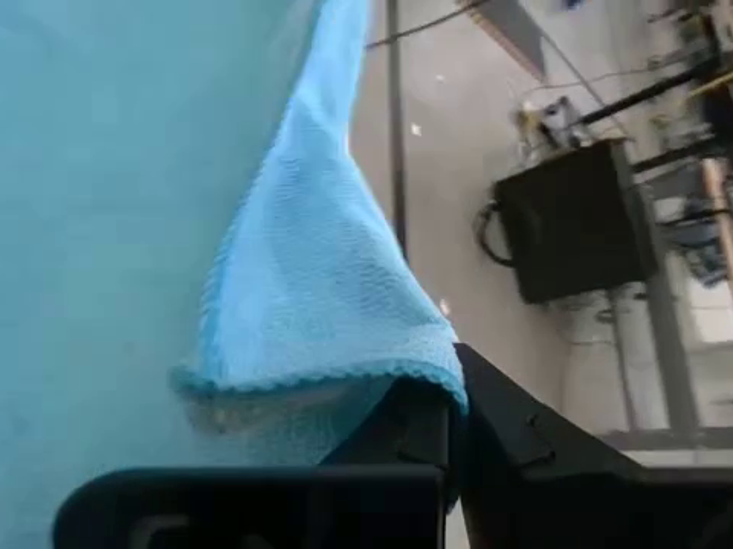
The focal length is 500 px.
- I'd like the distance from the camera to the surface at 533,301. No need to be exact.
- The depth is 2.17 meters.
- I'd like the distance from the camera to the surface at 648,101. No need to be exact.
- The depth is 2.76 meters.
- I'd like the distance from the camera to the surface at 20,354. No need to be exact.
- The depth is 0.20 meters.
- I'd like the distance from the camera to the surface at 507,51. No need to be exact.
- The depth is 2.77 meters.
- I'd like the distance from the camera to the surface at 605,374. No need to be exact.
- The depth is 2.33 meters.
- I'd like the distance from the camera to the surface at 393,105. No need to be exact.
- The depth is 1.86 meters.
